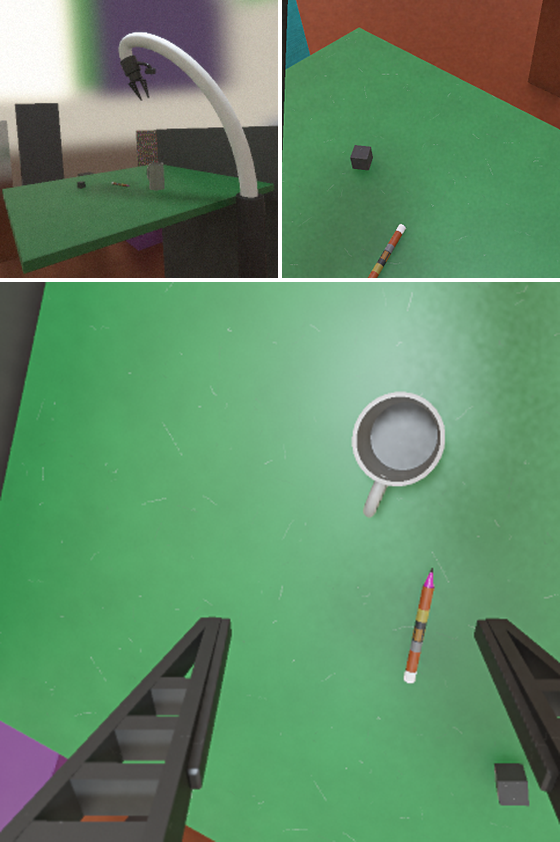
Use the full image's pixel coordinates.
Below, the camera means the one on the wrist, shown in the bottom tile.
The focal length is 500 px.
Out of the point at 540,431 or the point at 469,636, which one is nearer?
the point at 540,431

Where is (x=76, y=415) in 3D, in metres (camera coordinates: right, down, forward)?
(-0.217, -0.157, 0.550)

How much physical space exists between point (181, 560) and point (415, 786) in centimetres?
36.1

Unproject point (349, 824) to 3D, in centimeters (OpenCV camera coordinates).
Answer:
(8.2, 31.1, 59.2)

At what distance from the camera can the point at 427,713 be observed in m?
0.528

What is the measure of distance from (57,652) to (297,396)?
0.431 m

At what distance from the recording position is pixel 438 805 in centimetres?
55.3

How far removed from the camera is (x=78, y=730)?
0.667 meters

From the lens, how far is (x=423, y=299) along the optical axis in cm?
43.1

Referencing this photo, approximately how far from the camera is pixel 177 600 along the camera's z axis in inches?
22.69

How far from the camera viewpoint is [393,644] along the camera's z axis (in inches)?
20.45

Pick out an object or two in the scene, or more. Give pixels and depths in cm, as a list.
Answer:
- mug [397, 443]: 46.3 cm
- cube [511, 784]: 49.4 cm
- marker [419, 628]: 49.6 cm

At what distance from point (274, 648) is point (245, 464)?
0.202 m

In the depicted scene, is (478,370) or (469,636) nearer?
(478,370)

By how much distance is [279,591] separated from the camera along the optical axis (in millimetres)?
539

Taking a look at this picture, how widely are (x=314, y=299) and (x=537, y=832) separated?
0.588 meters

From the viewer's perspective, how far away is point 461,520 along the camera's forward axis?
0.469 metres
